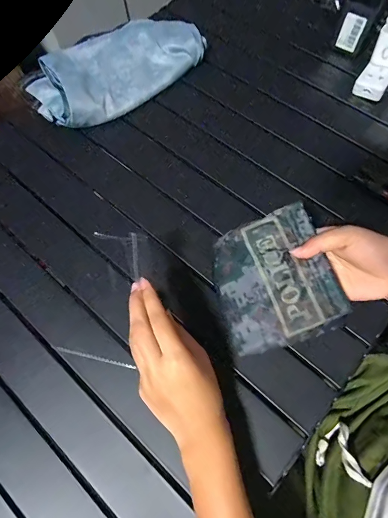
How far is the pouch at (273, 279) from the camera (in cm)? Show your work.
Opposite edges: (242, 225), (296, 343)
Actual size ≈ 13.2 cm
Size in the image = √((296 − 242)² + (343 − 225)²) = 130 px
Focal length ≈ 330 px
Depth = focal length × actual size / size in the image = 330 × 13.2 / 130 = 33.5 cm
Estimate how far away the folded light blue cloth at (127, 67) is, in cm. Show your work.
Opposite edges: (37, 109), (207, 42)
Actual size ≈ 28.2 cm
Size in the image = √((207 − 37)² + (109 − 42)²) = 183 px
Depth = focal length × actual size / size in the image = 330 × 28.2 / 183 = 50.9 cm
